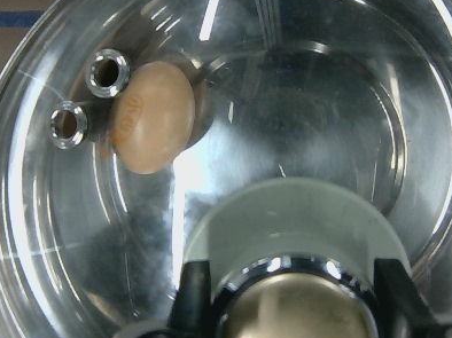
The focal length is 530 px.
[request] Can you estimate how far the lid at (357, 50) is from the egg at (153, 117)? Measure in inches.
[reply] 4.4 in.
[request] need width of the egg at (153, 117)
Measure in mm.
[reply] 41 mm.
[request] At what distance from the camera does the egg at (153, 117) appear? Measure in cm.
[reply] 25.6 cm.
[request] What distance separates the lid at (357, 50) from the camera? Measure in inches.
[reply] 11.1 in.
